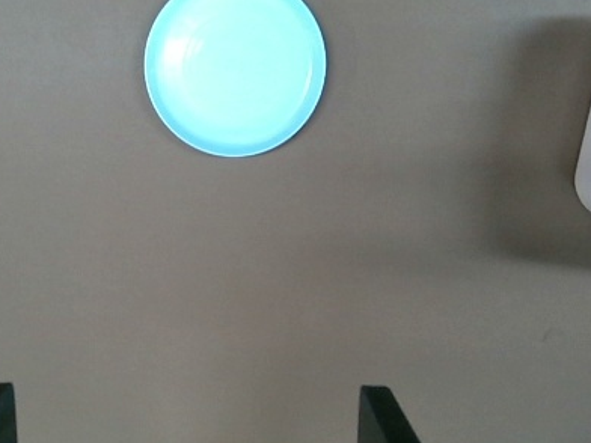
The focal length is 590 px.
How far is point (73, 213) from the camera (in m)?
0.651
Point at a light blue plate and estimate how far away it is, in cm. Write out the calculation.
Pixel: (237, 48)
Edges: (145, 64), (324, 64)
Span in pixels = 324 - 145 = 179 px
Actual span ≈ 18.4 cm
Distance = focal length * actual span / span in pixels = 590 * 18.4 / 179 = 60.6 cm
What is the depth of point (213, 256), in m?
0.651
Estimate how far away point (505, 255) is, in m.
0.631
